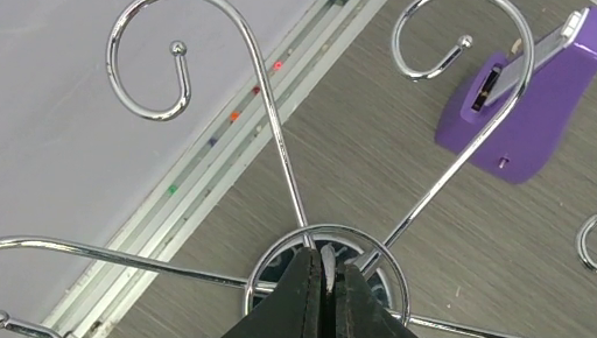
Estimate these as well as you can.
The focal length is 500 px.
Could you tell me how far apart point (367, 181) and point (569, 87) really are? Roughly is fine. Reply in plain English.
The direct distance between point (367, 181) and point (569, 87) works out to 21 centimetres.
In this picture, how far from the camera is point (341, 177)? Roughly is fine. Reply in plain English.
Measured from the camera, point (341, 177) is 52 centimetres away.
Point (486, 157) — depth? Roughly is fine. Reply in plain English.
The camera sees point (486, 157) at a depth of 49 centimetres.
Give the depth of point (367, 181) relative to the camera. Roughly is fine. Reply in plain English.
By my estimate, point (367, 181) is 51 centimetres from the camera.
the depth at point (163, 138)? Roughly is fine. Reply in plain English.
The distance between the lens and point (163, 138) is 51 centimetres.
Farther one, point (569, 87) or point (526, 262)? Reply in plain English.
Of the two, point (569, 87) and point (526, 262), the farther is point (526, 262).
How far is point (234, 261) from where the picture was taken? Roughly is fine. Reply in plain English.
The picture puts point (234, 261) at a depth of 49 centimetres.
